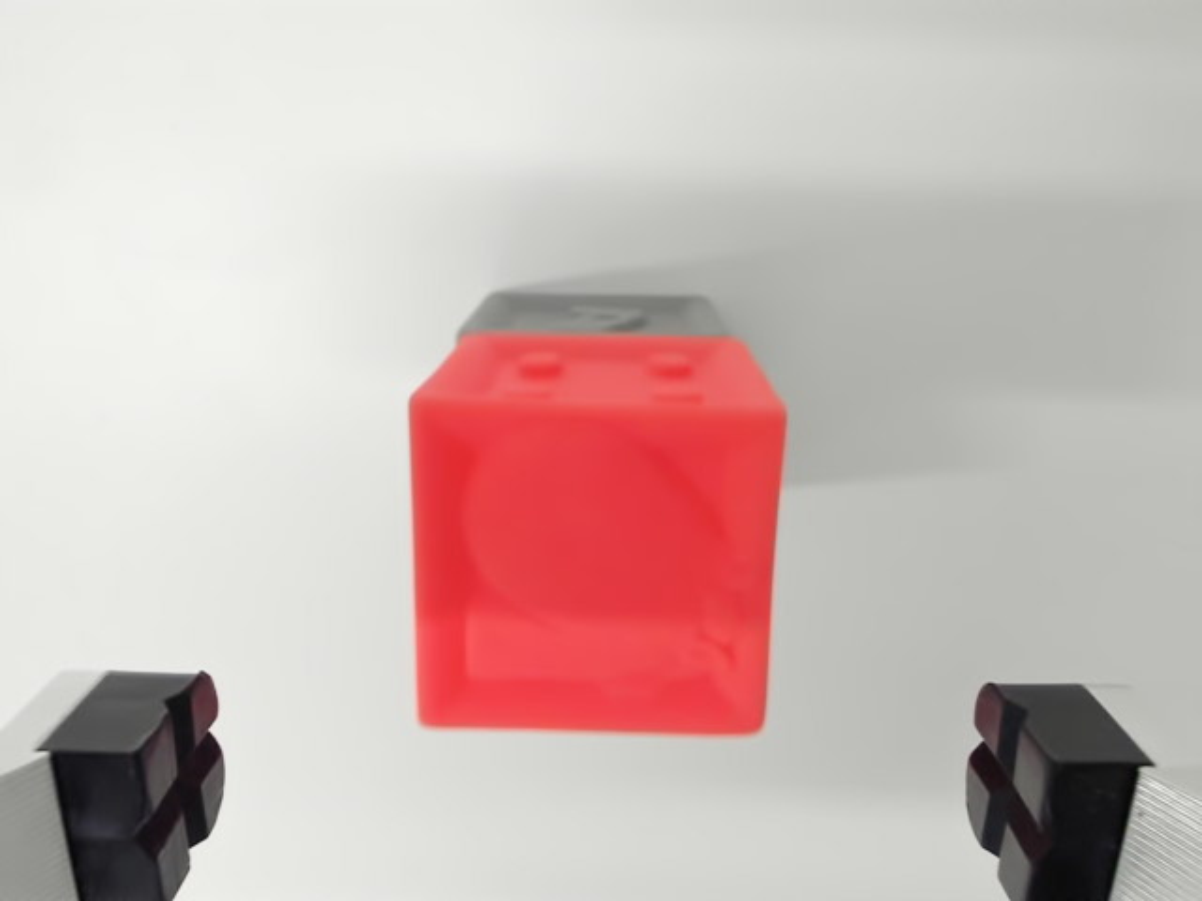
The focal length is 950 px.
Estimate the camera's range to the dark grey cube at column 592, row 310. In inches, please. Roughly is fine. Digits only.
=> 9
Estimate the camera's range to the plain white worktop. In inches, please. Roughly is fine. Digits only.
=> 9
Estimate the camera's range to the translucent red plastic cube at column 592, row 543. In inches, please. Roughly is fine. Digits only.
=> 6
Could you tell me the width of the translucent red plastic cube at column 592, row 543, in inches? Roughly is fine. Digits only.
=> 2
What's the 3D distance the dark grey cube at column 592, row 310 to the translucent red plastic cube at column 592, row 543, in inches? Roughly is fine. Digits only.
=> 4
